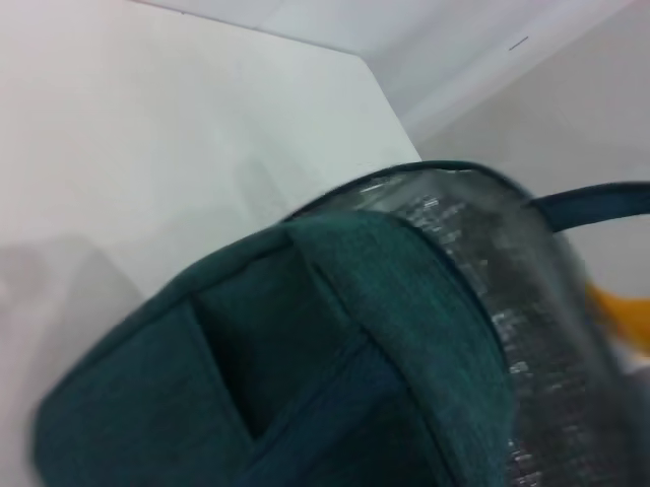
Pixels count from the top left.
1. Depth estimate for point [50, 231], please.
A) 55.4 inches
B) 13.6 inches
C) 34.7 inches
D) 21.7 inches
B) 13.6 inches
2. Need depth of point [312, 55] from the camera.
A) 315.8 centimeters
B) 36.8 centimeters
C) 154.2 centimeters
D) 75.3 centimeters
D) 75.3 centimeters
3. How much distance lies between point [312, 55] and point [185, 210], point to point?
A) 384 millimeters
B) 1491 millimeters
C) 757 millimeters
A) 384 millimeters
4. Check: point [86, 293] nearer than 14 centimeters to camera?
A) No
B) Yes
A) No
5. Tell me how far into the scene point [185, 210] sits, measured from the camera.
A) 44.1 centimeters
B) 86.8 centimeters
A) 44.1 centimeters
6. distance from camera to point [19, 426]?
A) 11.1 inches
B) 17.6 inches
A) 11.1 inches
